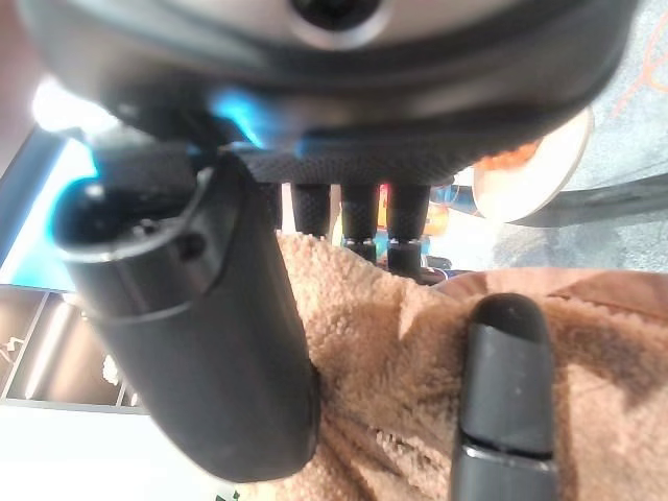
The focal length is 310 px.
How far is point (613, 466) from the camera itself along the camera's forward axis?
8.0 cm

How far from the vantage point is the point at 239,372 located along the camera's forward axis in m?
0.060

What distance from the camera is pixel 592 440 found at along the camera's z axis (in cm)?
8.2

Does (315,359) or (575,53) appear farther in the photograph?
(315,359)

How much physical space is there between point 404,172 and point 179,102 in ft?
0.170

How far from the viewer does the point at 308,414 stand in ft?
0.256

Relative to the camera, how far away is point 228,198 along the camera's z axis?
0.050 m

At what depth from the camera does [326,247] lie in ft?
0.318

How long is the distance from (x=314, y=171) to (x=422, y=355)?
0.057 meters

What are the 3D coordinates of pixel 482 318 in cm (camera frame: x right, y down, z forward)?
(3.8, 1.5, 8.0)

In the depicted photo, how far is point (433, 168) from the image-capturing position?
0.250 feet

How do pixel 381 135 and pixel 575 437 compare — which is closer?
pixel 381 135

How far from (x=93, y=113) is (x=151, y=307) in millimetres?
29

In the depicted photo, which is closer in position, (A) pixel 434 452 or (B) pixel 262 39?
(B) pixel 262 39

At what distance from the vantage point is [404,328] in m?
0.089

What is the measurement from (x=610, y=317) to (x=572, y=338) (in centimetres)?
1.2

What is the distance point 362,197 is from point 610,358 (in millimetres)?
94

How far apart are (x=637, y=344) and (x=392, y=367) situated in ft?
0.220

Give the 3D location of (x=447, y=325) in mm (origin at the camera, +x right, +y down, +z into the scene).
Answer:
(32, 18, 87)

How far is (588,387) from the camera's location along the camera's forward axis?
0.283 feet

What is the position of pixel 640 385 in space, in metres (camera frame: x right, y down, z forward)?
(0.082, 0.033, 0.084)
